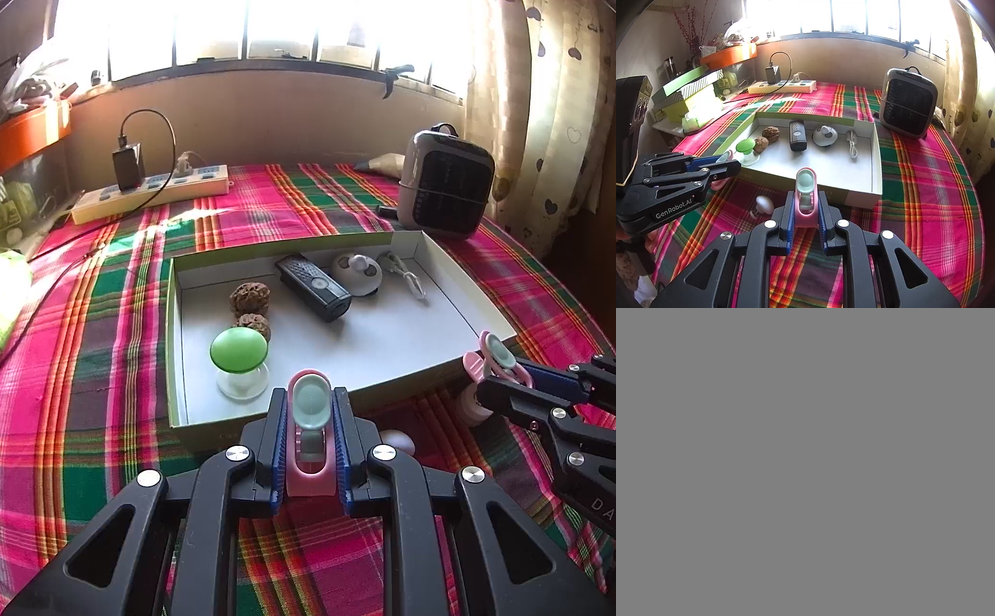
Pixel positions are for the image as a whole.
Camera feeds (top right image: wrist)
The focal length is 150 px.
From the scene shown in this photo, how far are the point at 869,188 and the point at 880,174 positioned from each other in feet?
0.110

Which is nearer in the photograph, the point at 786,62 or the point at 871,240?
the point at 871,240

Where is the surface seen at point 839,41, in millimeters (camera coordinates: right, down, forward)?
(140, -473, 430)

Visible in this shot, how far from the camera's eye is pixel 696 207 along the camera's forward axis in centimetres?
8.8

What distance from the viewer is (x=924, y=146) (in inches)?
9.19

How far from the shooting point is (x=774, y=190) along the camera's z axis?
0.192 metres

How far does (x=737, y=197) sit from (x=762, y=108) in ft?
0.908

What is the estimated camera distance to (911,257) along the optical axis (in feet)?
0.142

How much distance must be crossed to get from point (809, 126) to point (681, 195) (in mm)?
241

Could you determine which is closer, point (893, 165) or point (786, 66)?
point (893, 165)

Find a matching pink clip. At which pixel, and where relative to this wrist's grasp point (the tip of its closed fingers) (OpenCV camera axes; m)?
[805, 182], offset (0.000, -0.017, -0.013)

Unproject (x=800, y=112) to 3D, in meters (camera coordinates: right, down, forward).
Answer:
(-0.009, -0.114, 0.343)

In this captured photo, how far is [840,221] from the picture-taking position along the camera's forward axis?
0.081 metres

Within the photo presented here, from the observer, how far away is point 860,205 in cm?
15.9

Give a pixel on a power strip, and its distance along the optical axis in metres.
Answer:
(798,89), 0.437 metres

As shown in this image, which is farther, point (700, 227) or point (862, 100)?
point (862, 100)

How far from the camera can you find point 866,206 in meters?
0.157

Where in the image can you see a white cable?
(852, 145)

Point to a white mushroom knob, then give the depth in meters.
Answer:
(764, 205), 0.154 meters

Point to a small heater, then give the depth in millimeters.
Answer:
(908, 102), 208 millimeters

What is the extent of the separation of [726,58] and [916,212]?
2.398 feet

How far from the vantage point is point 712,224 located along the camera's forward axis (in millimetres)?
156
